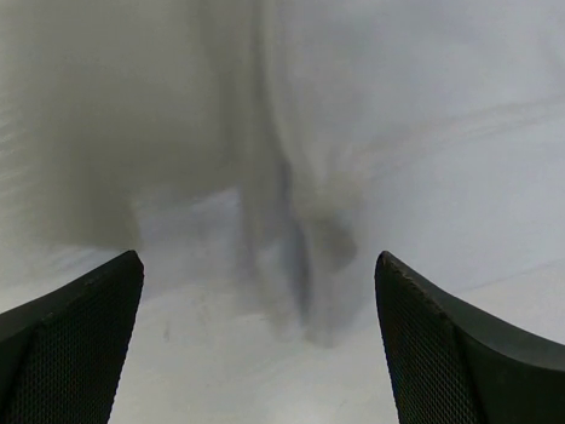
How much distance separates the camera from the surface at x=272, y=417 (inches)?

8.8 in.

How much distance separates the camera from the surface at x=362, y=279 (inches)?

7.6 in.

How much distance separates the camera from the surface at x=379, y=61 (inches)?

5.8 in.

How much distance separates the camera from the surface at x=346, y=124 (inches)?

6.1 in.

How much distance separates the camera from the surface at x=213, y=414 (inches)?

8.2 in.

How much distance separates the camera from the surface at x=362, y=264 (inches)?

7.5 in.

